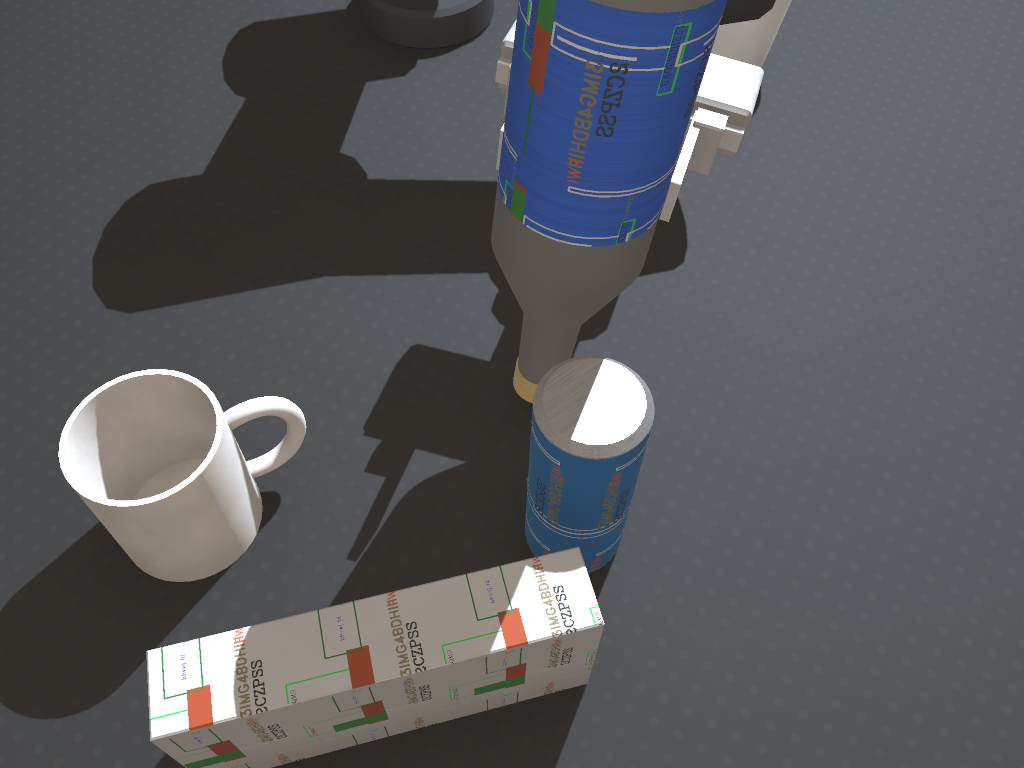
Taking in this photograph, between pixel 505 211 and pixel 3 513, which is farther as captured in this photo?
pixel 3 513

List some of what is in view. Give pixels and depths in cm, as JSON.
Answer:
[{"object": "box", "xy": [375, 665], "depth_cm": 37.5}, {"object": "mug", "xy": [159, 451], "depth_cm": 50.6}]

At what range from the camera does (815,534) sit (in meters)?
0.51

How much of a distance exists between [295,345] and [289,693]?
25.9 cm

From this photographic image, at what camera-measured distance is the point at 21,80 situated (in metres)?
0.71

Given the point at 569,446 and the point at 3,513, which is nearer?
the point at 569,446

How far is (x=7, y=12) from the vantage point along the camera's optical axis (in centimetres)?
76.3

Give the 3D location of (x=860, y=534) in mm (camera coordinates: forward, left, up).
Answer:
(508, -194, -84)

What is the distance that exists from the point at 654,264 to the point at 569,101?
0.946 feet

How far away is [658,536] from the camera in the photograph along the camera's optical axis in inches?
19.91

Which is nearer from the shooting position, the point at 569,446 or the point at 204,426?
the point at 569,446

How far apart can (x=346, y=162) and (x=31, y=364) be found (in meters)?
0.25

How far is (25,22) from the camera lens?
0.76 m

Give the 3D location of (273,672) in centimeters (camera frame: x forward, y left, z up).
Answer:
(37.3, 9.7, -11.8)

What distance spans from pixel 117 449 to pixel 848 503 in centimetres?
40.1

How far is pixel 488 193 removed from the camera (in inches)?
25.70

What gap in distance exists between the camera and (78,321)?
0.58m

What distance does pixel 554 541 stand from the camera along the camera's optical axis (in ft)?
1.51
